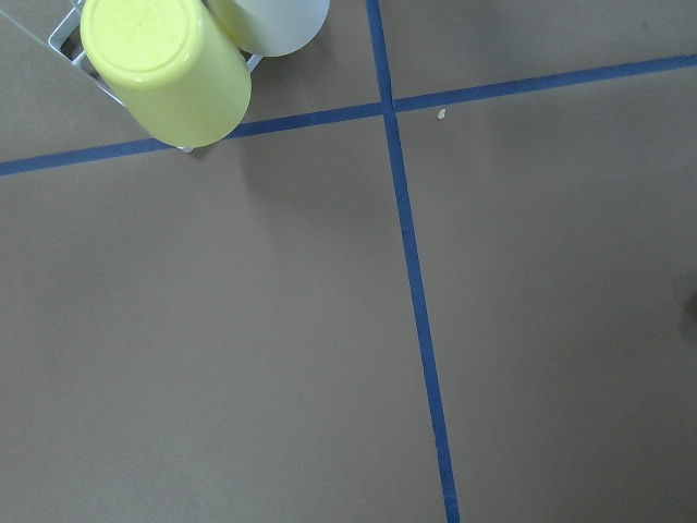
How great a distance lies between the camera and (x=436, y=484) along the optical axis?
0.387 meters

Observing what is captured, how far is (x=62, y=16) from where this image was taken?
388 millimetres

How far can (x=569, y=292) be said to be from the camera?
38.7 centimetres

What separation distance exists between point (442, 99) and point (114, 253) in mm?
277

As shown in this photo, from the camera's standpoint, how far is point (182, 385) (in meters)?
0.388

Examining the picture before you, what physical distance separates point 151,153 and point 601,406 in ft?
1.297

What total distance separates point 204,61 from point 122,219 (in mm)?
191

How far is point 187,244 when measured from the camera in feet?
1.275

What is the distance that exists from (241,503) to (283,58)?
0.343m

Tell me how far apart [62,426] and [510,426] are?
0.344 meters

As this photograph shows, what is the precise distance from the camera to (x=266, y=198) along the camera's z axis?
0.388 metres

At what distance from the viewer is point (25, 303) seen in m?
0.389

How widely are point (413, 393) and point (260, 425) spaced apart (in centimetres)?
11.9

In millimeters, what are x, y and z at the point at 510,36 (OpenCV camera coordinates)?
(123, -175, 387)

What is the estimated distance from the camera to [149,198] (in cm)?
38.9

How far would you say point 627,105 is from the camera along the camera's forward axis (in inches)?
15.23

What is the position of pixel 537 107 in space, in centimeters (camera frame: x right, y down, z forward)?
(14.4, -12.0, 38.7)

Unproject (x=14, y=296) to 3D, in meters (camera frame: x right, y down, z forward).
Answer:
(-0.258, 0.025, 0.389)
